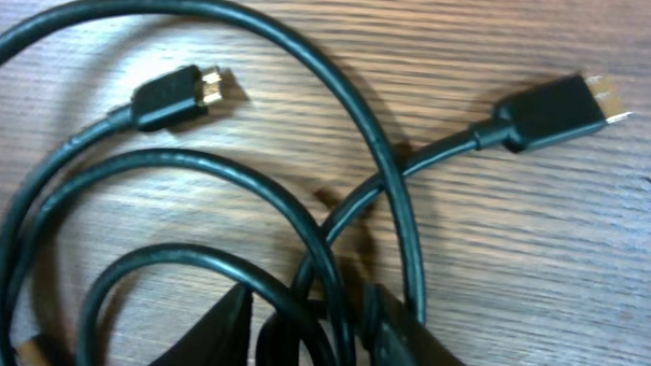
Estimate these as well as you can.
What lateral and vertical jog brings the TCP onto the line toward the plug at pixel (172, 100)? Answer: left by 3.8 centimetres, up by 4.9 centimetres
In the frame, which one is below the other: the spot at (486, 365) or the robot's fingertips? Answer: the spot at (486, 365)
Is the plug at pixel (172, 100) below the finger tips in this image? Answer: no
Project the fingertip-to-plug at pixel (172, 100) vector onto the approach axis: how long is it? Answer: 2.3 centimetres
